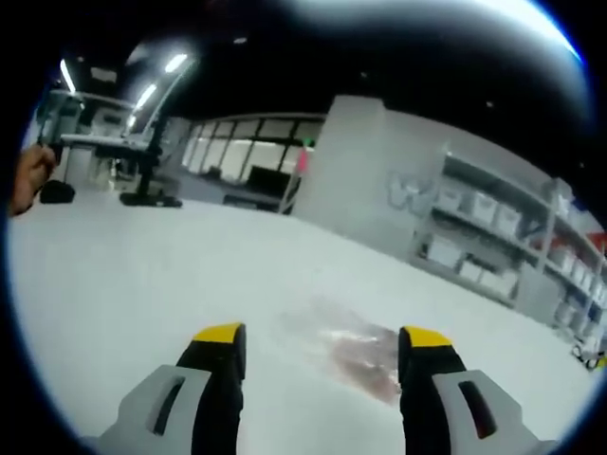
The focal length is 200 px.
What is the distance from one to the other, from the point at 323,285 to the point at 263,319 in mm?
149

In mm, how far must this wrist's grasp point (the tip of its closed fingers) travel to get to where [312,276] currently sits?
203

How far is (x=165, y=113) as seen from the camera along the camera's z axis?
363 millimetres

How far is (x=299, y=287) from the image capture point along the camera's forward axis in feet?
0.882

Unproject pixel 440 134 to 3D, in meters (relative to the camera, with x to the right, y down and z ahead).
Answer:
(1.680, -1.366, 2.091)

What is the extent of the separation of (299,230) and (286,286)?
1.599ft

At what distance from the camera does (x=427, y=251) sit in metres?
1.965

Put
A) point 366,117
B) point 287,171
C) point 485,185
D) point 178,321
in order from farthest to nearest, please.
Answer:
point 287,171 → point 366,117 → point 485,185 → point 178,321

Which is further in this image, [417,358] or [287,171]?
[287,171]

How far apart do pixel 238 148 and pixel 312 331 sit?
5.002 meters

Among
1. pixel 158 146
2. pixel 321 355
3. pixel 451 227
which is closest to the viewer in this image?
pixel 321 355

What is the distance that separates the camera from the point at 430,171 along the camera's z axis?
86.33 inches

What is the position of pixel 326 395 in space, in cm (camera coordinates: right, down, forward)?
(0.7, 10.9, 10.4)

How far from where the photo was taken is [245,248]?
13.35 inches

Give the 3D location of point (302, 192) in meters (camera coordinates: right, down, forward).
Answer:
(-0.195, -0.590, 2.773)

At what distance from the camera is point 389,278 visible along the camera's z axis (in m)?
0.493

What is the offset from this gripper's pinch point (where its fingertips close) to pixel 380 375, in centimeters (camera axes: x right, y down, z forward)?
(4.3, 6.2, 0.4)

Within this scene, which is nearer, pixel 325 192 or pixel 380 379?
pixel 380 379

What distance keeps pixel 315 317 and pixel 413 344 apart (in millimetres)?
140

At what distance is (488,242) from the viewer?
1.827 metres

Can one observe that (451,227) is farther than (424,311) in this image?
Yes

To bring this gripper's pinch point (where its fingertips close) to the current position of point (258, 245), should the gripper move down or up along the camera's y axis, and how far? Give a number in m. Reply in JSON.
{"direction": "up", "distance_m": 0.035}

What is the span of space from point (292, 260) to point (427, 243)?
6.925ft

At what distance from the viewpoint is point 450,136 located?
80.04 inches

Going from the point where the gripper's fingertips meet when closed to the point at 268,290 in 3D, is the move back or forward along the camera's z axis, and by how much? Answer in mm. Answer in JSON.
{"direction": "forward", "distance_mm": 102}

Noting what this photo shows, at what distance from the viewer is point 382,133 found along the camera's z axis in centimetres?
240.9

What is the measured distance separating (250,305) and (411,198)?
8.299 feet
